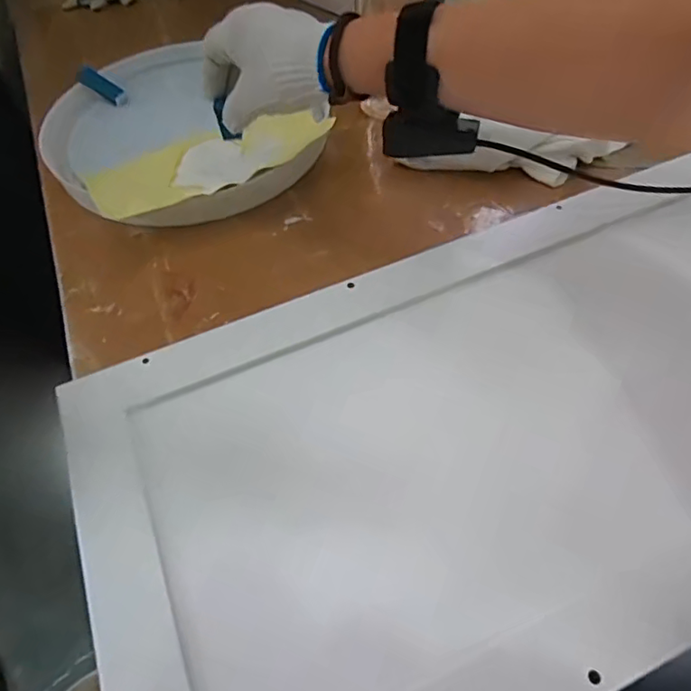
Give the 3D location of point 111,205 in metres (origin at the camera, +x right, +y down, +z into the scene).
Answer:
(-0.209, -0.126, 0.494)

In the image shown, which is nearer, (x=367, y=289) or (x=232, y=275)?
(x=367, y=289)

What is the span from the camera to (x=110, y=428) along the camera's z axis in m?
0.358

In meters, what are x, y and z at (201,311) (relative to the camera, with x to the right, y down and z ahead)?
(-0.122, -0.030, 0.471)

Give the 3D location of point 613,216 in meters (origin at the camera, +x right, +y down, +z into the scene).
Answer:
(0.218, -0.106, 0.452)

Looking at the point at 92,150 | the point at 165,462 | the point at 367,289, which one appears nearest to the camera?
the point at 165,462

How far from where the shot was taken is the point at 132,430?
14.13 inches

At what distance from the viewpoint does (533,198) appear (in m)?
0.544

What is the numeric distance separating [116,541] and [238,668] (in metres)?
0.099

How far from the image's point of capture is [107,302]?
1.571ft

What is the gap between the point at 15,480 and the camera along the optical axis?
1.346 metres

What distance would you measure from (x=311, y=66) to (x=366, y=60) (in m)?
0.040

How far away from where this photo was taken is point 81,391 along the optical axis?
371 mm

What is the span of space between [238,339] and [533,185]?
0.341 m

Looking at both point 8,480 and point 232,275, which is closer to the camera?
point 232,275

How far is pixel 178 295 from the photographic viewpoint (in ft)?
1.574

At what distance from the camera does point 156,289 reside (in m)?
0.485

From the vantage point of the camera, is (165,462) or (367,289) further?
(367,289)

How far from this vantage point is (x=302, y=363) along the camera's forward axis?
0.402m

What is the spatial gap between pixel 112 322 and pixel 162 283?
2.11 inches

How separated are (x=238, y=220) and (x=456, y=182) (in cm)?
21.5

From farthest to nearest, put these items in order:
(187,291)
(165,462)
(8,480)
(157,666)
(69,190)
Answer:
(8,480)
(69,190)
(187,291)
(165,462)
(157,666)

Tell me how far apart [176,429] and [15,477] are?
122.2 cm
